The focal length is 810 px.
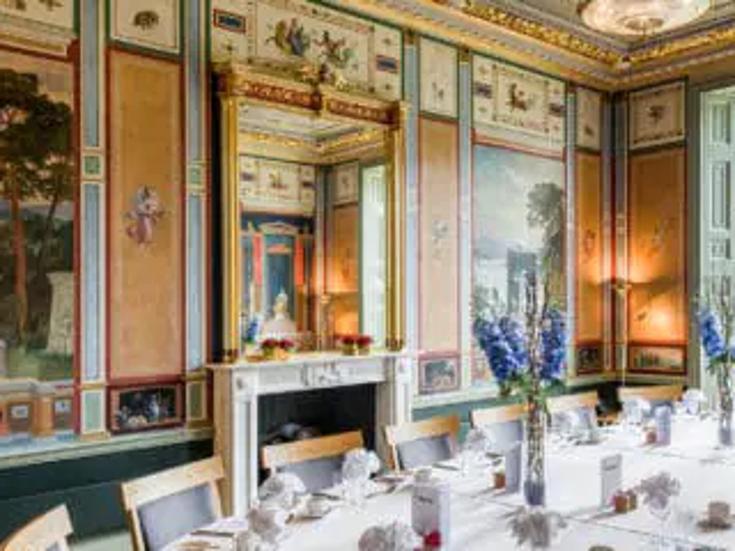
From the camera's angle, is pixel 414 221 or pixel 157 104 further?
pixel 414 221

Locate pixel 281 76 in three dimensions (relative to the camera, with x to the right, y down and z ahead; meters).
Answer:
(-0.54, -1.28, 5.38)

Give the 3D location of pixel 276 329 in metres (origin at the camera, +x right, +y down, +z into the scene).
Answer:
(-0.57, 0.35, 5.39)

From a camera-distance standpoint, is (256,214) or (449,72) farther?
(449,72)

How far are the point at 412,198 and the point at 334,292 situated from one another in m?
0.99

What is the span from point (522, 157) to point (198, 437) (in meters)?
3.56

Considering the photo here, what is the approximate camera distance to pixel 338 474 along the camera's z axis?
3.65m

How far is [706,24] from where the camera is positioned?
21.7 ft

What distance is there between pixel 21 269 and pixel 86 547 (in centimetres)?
155

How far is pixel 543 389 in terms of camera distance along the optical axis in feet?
9.19

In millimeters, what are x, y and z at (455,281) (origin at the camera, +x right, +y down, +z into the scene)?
(707, 45, 6402)

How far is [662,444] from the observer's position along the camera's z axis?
12.9ft

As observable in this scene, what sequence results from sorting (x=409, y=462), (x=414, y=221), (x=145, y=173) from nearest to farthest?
(x=409, y=462) < (x=145, y=173) < (x=414, y=221)

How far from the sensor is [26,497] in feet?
14.8

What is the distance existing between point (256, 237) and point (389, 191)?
3.65ft

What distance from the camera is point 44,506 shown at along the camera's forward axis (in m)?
4.58

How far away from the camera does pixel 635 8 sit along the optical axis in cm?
372

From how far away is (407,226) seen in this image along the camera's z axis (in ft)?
19.9

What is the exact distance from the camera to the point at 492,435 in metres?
4.53

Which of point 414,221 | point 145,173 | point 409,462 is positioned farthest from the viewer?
point 414,221

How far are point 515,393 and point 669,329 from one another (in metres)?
4.87

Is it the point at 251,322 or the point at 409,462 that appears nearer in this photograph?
the point at 409,462

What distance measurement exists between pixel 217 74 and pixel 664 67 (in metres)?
4.21
